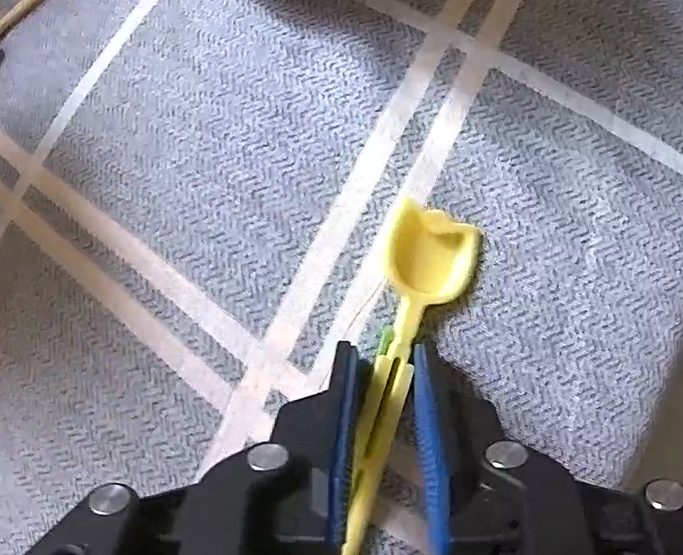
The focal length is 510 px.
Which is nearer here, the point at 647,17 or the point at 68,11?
the point at 647,17

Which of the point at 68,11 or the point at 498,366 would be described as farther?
the point at 68,11

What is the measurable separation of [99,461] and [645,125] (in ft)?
0.630

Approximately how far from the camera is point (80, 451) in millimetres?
132

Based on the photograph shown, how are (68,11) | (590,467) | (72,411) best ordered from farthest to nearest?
1. (68,11)
2. (72,411)
3. (590,467)

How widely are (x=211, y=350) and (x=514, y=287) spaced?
3.22 inches

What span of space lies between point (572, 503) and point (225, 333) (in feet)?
0.319

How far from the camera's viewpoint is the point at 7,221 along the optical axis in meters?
0.153

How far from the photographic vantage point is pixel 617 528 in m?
0.064

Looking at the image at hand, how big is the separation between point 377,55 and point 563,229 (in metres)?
0.078

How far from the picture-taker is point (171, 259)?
0.142 metres

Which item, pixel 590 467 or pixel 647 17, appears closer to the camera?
pixel 590 467

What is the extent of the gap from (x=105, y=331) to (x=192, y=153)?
0.195ft

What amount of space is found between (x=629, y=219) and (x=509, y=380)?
0.058 metres

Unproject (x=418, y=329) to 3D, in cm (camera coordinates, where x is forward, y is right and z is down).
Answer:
(12.8, 1.9, 1.3)

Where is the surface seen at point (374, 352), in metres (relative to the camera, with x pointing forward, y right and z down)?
(0.129, 0.008, 0.019)

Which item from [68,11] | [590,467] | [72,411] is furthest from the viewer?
[68,11]

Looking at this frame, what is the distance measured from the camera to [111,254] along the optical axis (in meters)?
0.145

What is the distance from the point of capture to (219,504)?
69 millimetres

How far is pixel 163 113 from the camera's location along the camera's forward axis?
154 mm

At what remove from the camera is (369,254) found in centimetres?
13.5

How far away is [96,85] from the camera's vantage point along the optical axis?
0.161 m

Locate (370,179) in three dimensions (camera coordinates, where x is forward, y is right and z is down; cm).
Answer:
(14.0, 0.8, -2.7)
